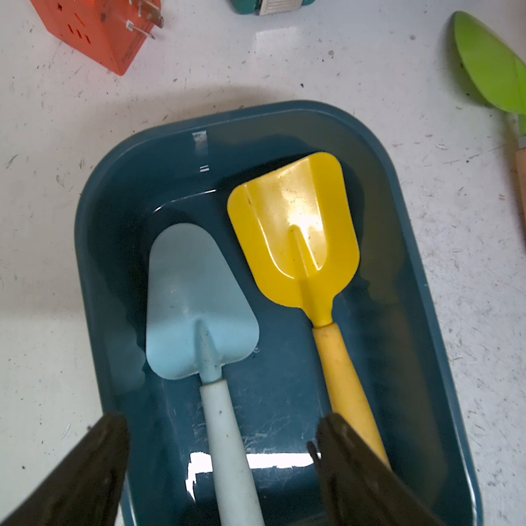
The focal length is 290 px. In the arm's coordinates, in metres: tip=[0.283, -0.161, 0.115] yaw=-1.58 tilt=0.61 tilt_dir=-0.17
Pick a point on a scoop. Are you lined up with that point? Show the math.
Scoop: at (202, 327)
Spot straight below the gripper: (206, 367)
Gap right in the picture: about -0.004 m
Gap up in the picture: about 0.024 m
Picture right, in the arm's axes = (cos(yaw), sin(yaw)) = (cos(-1.58), sin(-1.58)) = (-0.009, -1.000)
Picture up, in the arm's axes = (-sin(yaw), cos(yaw)) = (1.000, -0.009)
Move = gap right * picture right + gap up * picture up = -0.004 * (-0.009, -1.000) + 0.024 * (1.000, -0.009) = (0.024, 0.004) m
Goal = tip + move = (0.283, -0.161) + (0.024, 0.004) = (0.307, -0.157) m
Distance to move = sqrt(0.024^2 + 0.004^2) = 0.024 m
Lined up (within 0.02 m)? 0.024 >= 0.02, so no
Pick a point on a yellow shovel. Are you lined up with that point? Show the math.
Yellow shovel: at (289, 209)
Spot straight below the gripper: (206, 367)
Gap right in the picture: about 0.049 m
Gap up in the picture: about 0.092 m
Picture right, in the arm's axes = (cos(yaw), sin(yaw)) = (cos(-1.58), sin(-1.58)) = (-0.009, -1.000)
Picture up, in the arm's axes = (-sin(yaw), cos(yaw)) = (1.000, -0.009)
Move = gap right * picture right + gap up * picture up = 0.049 * (-0.009, -1.000) + 0.092 * (1.000, -0.009) = (0.092, -0.050) m
Goal = tip + move = (0.283, -0.161) + (0.092, -0.050) = (0.375, -0.211) m
Distance to move = sqrt(0.092^2 + (-0.050)^2) = 0.105 m
Lined up (within 0.02 m)? 0.105 >= 0.02, so no
